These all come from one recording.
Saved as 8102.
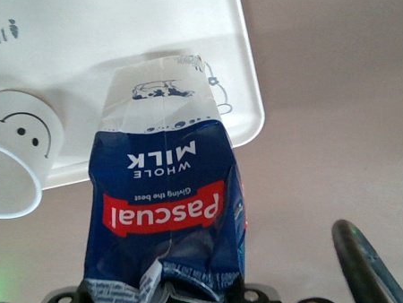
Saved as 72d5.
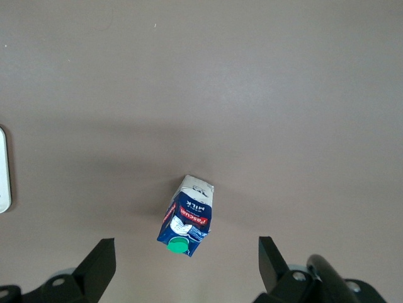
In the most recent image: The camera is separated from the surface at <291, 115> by 0.560 metres.
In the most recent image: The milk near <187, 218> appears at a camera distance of 0.418 metres.
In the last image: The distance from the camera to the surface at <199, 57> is 0.533 metres.
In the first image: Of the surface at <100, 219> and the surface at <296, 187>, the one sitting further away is the surface at <296, 187>.
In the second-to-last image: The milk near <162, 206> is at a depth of 0.145 metres.
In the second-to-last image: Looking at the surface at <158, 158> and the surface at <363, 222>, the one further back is the surface at <363, 222>.
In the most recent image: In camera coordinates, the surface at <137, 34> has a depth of 0.523 metres.
